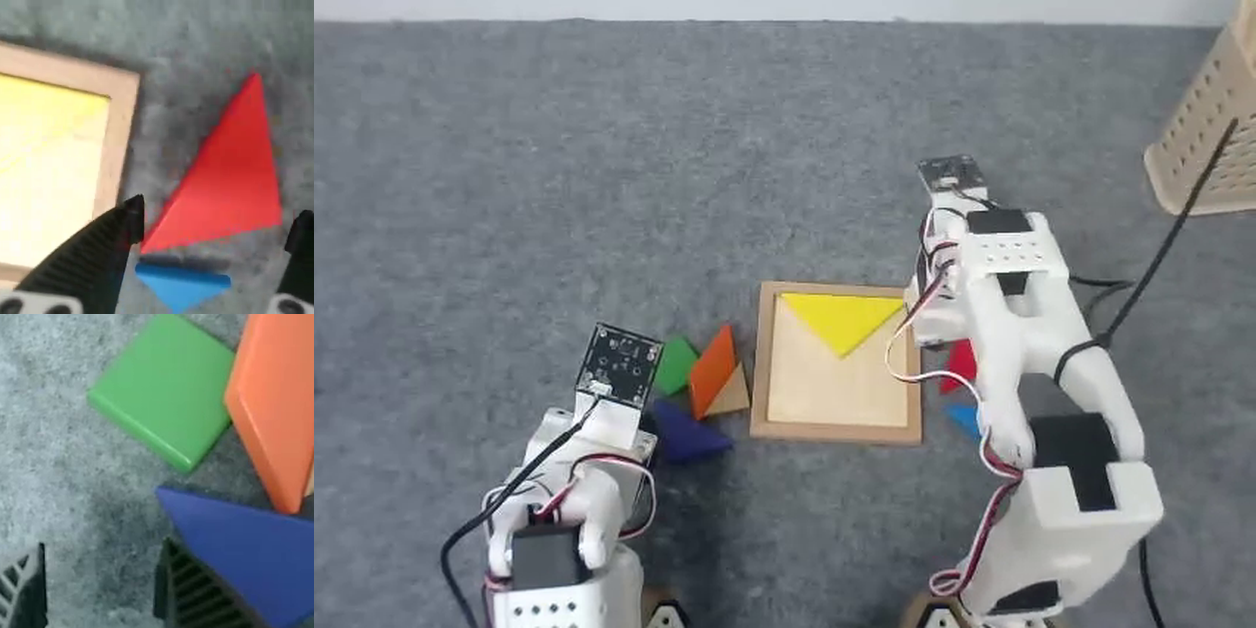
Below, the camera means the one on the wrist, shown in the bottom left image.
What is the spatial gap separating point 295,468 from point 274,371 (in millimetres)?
23

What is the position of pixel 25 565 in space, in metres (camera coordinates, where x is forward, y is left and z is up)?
(0.117, 0.029, -0.021)

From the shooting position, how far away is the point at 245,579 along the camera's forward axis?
0.416 ft

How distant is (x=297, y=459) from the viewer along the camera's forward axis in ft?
0.42

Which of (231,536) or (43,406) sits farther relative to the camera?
(43,406)

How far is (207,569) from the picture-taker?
0.12 metres

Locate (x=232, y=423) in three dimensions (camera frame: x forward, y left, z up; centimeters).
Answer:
(14.3, -1.9, 1.2)

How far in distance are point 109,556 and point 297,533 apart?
46 millimetres

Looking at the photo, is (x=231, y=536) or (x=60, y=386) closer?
(x=231, y=536)

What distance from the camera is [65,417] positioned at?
0.15 m

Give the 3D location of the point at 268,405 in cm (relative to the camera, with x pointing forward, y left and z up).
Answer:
(12.6, -2.5, 1.5)

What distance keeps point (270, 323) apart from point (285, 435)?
26 millimetres

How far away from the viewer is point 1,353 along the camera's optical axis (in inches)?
6.06

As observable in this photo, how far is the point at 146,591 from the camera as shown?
13.8 cm

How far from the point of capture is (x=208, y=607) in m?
0.11

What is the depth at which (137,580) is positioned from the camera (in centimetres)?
13.9

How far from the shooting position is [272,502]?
0.456 ft

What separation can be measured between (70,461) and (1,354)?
0.04m

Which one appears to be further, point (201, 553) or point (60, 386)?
point (60, 386)
